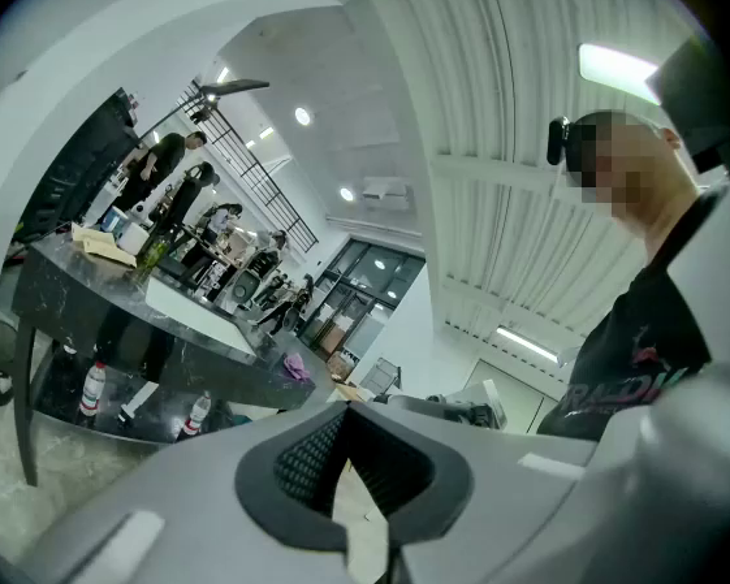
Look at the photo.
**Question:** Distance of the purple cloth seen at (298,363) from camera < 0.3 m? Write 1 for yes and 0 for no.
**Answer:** 0

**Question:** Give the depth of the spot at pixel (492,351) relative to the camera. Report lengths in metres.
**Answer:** 3.88

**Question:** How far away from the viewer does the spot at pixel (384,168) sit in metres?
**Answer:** 5.13

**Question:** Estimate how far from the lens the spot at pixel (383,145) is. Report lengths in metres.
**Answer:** 4.55

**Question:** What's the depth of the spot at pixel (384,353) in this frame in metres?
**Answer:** 4.61

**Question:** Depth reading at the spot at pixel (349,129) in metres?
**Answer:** 4.53

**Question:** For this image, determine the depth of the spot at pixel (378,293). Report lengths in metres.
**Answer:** 5.96

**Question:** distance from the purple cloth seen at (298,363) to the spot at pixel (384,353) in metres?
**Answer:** 4.09

